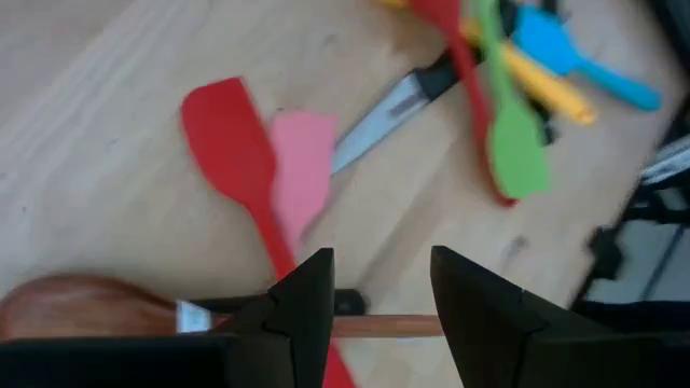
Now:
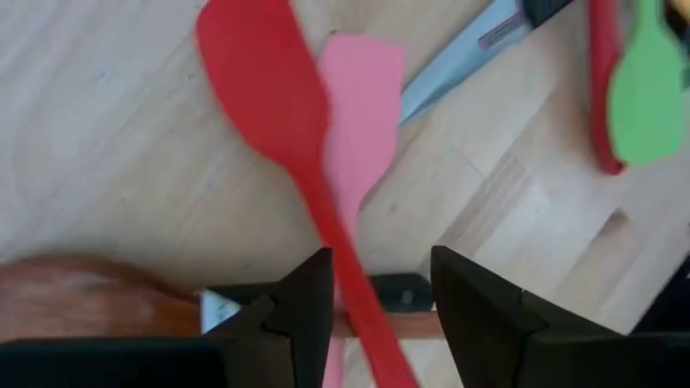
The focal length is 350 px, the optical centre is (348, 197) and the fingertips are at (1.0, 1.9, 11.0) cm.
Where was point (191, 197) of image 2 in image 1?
[174, 230]
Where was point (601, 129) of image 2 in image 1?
[490, 173]
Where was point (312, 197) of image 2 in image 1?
[263, 229]
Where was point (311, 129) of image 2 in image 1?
[262, 178]
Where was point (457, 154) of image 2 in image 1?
[382, 194]
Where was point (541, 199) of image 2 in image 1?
[454, 227]
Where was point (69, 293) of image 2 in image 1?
[80, 303]
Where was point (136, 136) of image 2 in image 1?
[136, 184]
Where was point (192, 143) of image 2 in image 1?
[176, 190]
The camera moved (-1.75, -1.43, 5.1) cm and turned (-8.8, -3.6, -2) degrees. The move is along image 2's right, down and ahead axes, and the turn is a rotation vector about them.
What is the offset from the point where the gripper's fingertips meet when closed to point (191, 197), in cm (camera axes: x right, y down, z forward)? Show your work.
Match in image 1: (174, 230)
Lens distortion: small
With the camera's turn undone = (174, 230) rotated by (8.8, 3.6, 2) degrees = (201, 170)
Parallax in y = 170 - 197 = -27 px
Pixels from centre = 170 - 197 = -27 px
Depth = (focal length * move down - pixels from centre * move ahead) / parallax = (350 * (-1.43) - (-27) * 5.1) / (-27) = (-500.5 - (-137.7)) / (-27) = -362.8 / (-27) = 13.4 cm
Right of the camera = (x - centre x) * depth / focal length = (191 - 348) * 13.4 / 350 = -6.0 cm
Down from the camera = (y - centre y) * depth / focal length = (197 - 197) * 13.4 / 350 = 0.0 cm
Offset = (right, down, depth) - fingertips = (-6.0, 0.0, 13.4) - (1.0, 1.9, 11.0) = (-7.0, -1.9, 2.4) cm
Between the fingers? no
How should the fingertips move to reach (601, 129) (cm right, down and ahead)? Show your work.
Match in image 1: (490, 173)
Lens distortion: small
With the camera's turn undone = (490, 173) rotated by (8.8, 3.6, 2) degrees = (522, 122)
Parallax in x = 522 - 601 = -79 px
Pixels from centre = 522 - 348 = 174 px
Depth = (focal length * move right - pixels from centre * move ahead) / parallax = (350 * (-1.75) - 174 * 5.1) / (-79) = (-612.5 - 887.4) / (-79) = -1499.9 / (-79) = 19.0 cm
Right of the camera ~ 13.9 cm
Down from the camera ~ -3.7 cm
Offset = (right, down, depth) - fingertips = (13.9, -3.7, 19.0) - (1.0, 1.9, 11.0) = (12.9, -5.6, 8.0) cm
Between the fingers? no
